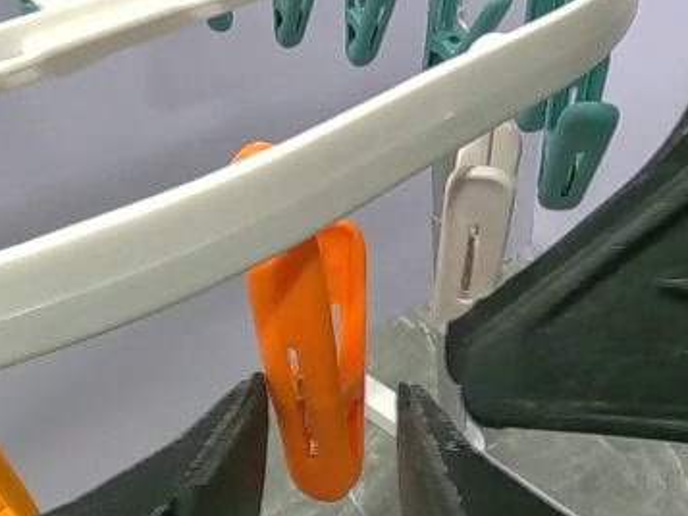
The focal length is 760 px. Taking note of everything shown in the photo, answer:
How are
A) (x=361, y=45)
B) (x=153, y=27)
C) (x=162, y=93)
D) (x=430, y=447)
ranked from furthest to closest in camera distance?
(x=162, y=93)
(x=361, y=45)
(x=153, y=27)
(x=430, y=447)

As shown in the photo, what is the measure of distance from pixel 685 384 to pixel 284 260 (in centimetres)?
6.8

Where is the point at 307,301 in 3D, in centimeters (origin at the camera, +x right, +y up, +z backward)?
(-0.7, -0.8, -13.6)

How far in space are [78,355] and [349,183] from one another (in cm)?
51.1

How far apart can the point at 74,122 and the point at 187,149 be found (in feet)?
0.298

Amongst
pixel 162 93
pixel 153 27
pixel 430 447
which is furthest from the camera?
pixel 162 93

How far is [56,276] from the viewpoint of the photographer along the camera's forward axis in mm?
103

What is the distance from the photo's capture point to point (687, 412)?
0.113m

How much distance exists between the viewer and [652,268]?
0.115 metres

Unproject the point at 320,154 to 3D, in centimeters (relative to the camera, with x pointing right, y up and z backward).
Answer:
(-0.4, 1.6, -12.0)

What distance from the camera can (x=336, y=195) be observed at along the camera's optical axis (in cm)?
12.5

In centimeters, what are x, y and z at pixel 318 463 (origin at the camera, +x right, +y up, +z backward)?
(-0.5, -4.4, -15.8)

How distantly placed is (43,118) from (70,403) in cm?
22.8

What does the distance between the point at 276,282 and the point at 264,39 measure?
0.489 m

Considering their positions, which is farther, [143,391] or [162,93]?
[143,391]

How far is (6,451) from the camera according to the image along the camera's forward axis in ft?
1.882

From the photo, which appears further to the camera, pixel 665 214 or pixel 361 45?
pixel 361 45

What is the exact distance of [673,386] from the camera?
113 millimetres

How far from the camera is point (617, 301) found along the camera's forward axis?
0.116m

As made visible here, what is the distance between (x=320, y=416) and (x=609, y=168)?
0.746 metres

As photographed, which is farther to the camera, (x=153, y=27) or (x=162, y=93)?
(x=162, y=93)

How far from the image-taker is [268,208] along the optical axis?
0.117 m

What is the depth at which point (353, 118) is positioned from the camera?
0.409ft
